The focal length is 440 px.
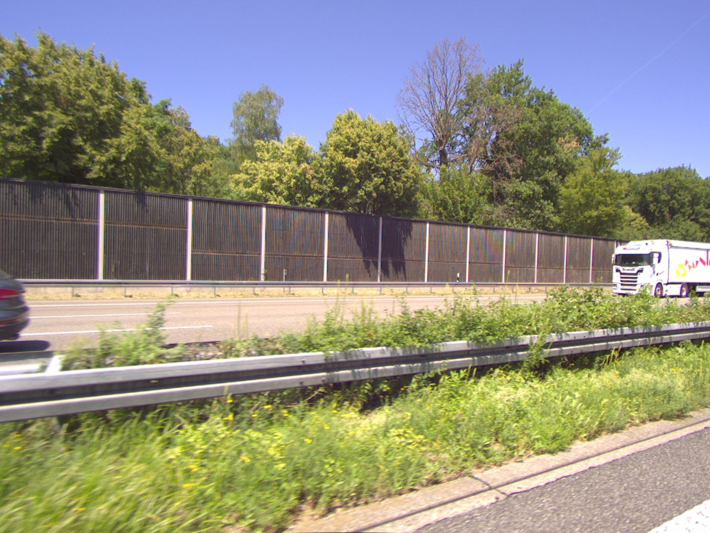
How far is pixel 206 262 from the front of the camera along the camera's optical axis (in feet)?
75.8

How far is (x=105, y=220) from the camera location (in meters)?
20.6

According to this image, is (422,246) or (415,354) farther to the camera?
(422,246)

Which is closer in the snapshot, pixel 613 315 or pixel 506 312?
pixel 506 312

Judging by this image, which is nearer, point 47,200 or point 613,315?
point 613,315

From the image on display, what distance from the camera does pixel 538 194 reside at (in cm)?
4659

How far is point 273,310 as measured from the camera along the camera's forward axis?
13652mm

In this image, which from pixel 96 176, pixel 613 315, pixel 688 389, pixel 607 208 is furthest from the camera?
pixel 607 208

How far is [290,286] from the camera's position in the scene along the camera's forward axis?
84.5 feet

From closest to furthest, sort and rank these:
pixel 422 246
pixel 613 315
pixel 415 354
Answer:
pixel 415 354 → pixel 613 315 → pixel 422 246

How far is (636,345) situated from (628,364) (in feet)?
2.26

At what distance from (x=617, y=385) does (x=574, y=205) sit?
43.4 meters

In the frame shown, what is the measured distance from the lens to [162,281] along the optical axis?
24.5ft

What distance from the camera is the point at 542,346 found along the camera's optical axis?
18.2ft

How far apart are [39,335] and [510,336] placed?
661cm

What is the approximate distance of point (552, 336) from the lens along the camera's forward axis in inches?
223

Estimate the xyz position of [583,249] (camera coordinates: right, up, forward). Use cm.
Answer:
(2124, 154, 4098)

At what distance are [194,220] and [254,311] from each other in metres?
11.5

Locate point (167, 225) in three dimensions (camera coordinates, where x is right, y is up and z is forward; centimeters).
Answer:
(-950, 197, 2205)

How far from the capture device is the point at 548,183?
47110 mm

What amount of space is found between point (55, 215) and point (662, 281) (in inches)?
1458

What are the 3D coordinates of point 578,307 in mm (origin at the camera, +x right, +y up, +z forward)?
(3339, -581, 6573)

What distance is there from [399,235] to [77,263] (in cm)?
1869
